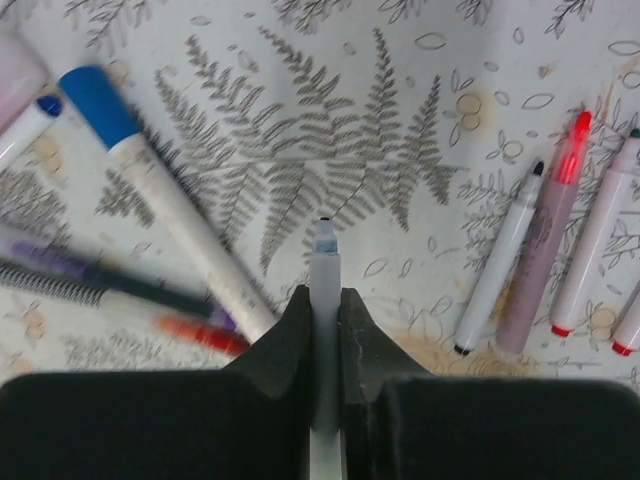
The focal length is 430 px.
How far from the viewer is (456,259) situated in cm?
18.3

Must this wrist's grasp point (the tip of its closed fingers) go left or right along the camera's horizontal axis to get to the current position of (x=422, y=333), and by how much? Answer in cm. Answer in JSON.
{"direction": "right", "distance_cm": 4.4}

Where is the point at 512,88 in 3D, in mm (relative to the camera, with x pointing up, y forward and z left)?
(56, 157, -71)

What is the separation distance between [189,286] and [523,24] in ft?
0.576

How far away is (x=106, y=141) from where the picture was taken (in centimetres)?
17.4

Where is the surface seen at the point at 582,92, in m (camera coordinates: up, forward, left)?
(0.053, 0.153, -0.095)

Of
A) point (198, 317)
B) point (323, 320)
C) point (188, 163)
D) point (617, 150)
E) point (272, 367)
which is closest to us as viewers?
point (272, 367)

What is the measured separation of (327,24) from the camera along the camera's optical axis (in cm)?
15.9

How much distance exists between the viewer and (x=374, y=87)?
0.164m

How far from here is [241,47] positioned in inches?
6.57

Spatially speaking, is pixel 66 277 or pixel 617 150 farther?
pixel 66 277

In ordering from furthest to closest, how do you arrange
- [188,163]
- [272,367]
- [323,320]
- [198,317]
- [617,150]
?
1. [198,317]
2. [188,163]
3. [617,150]
4. [323,320]
5. [272,367]

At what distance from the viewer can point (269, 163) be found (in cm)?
18.1

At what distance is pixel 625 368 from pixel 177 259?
210 millimetres

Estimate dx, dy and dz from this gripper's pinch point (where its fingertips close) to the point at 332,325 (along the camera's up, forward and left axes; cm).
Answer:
(-0.2, -3.7, 0.0)

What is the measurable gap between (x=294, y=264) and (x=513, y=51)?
0.395ft

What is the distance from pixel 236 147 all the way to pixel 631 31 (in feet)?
0.491

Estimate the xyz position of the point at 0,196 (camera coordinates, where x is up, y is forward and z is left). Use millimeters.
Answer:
(21, 207, 151)

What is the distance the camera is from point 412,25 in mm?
155

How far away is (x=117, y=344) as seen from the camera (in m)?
0.228

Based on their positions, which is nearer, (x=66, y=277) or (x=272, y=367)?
(x=272, y=367)

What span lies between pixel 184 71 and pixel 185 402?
167 mm

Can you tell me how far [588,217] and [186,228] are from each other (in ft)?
0.536

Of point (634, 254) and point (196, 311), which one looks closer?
point (634, 254)

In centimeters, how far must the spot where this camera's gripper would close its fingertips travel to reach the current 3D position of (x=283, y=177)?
6.0

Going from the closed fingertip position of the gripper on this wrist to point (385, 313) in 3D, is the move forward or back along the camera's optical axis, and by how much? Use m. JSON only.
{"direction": "forward", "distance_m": 0.048}

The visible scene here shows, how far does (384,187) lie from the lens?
177mm
